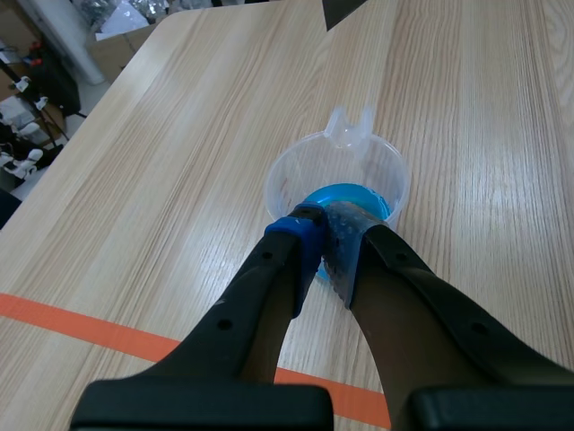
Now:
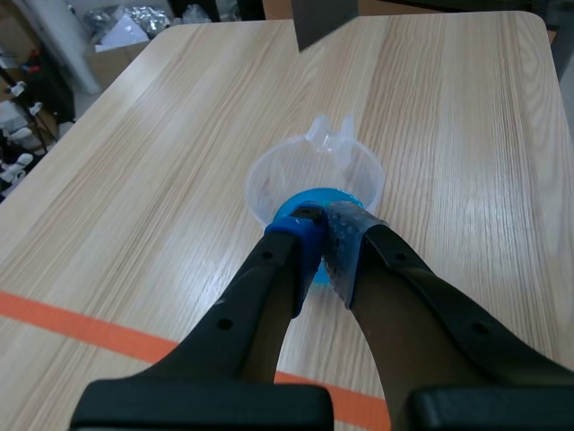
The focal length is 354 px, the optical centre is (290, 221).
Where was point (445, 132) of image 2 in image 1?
[466, 115]
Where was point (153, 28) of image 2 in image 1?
[153, 12]
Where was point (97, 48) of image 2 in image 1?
[97, 36]
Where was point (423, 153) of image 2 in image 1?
[444, 140]
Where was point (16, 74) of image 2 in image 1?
[19, 69]
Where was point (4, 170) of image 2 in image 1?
[16, 166]
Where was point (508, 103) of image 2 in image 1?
[533, 81]
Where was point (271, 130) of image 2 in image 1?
[283, 121]
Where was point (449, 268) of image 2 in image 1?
[477, 262]
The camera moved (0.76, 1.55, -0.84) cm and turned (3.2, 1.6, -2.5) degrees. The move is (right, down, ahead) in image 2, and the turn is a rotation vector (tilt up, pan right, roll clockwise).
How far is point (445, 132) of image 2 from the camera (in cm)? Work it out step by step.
In image 1: (466, 115)
Lens distortion: small
Without the rotation = (466, 115) rotated by (-3.2, -1.6, 2.5) degrees = (455, 145)
Disparity in y = 145 - 132 = 13 px
Pixels from centre = 145 - 221 = -76 px
Depth = (focal length × move down - pixels from centre × move ahead) / disparity = (354 × 1.55 - (-76) × (-0.84)) / 13 = (548.7 - 63.84) / 13 = 484.86 / 13 = 37.3 cm
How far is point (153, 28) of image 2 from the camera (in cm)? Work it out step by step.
In image 1: (153, 12)
Lens distortion: small
Without the rotation = (153, 12) rotated by (-3.2, -1.6, 2.5) degrees = (155, 30)
Disparity in x = 155 - 153 = 2 px, too small to triangulate
Estimated depth ≈ 193.1 cm
